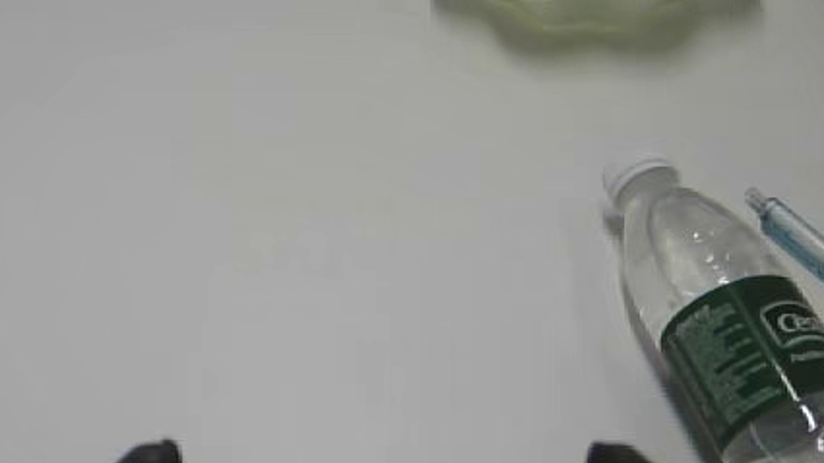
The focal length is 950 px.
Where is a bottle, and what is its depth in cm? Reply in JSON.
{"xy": [807, 440], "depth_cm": 33.5}
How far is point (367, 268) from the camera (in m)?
0.46
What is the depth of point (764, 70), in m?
0.54
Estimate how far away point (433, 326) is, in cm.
43.3
